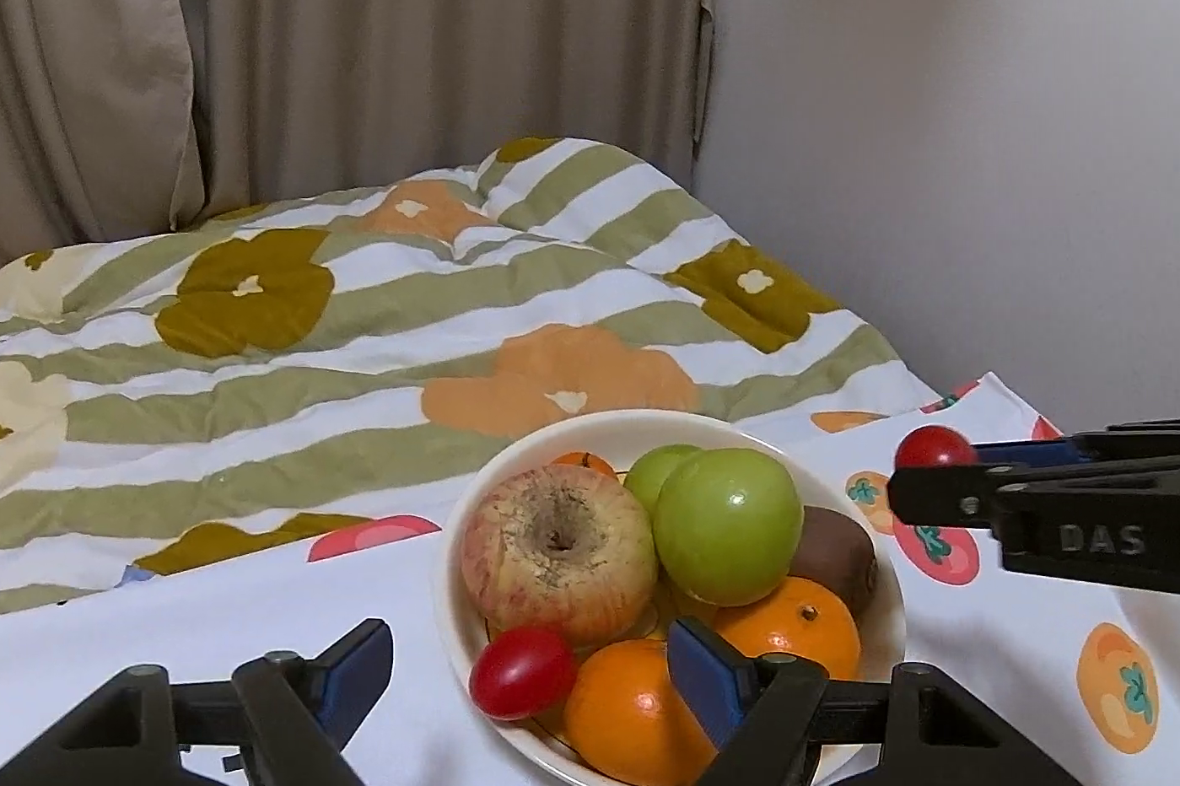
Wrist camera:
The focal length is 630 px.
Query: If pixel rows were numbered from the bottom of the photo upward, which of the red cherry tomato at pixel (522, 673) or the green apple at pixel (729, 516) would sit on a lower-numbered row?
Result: the red cherry tomato
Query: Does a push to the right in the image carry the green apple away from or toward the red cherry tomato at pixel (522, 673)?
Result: away from
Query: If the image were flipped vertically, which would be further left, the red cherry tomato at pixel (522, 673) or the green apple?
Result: the red cherry tomato
